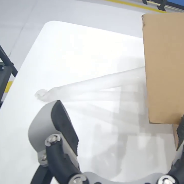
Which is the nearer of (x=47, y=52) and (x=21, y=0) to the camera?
(x=47, y=52)

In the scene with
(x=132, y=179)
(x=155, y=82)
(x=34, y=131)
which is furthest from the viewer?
(x=132, y=179)

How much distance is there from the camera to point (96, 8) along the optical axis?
68.32 inches

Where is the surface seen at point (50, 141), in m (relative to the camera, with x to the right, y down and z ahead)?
(-0.028, 0.033, 0.086)

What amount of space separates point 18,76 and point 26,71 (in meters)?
0.021

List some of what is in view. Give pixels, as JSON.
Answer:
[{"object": "clear plastic tube-like wrapper", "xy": [99, 85]}]

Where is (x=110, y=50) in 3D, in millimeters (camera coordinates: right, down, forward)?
(54, -121, 359)

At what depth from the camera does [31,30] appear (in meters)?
1.372

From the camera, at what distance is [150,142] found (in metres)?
0.216

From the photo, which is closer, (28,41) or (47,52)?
(47,52)

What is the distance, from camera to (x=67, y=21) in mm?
1527

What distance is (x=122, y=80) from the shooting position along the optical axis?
30.1cm

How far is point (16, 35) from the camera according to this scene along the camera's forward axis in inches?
51.46

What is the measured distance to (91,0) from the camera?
1.838 metres

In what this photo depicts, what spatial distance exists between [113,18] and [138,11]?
0.498 metres

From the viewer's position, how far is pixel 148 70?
152 mm

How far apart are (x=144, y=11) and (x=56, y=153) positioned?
2316mm

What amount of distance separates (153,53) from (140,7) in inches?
88.05
